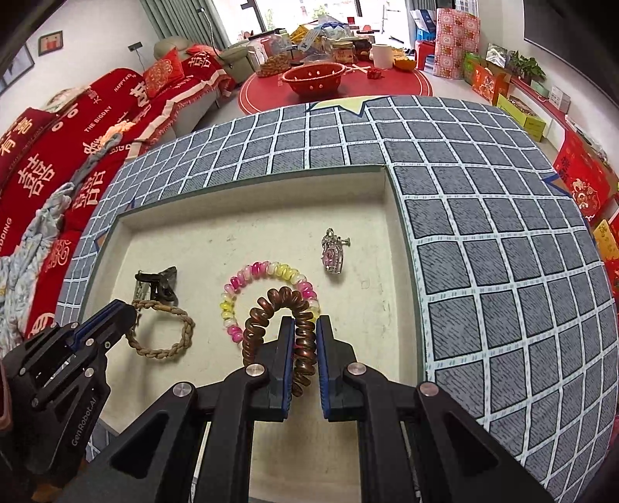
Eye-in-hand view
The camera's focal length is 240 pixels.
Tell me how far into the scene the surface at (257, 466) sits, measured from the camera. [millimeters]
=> 107 mm
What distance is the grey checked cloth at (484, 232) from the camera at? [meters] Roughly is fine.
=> 0.15 m
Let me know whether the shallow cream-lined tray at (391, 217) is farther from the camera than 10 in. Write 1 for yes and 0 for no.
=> 0
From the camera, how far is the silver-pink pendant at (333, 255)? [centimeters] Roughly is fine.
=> 15 cm
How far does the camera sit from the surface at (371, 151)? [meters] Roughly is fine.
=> 0.21 m
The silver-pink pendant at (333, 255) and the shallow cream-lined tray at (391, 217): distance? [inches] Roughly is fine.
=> 2 in
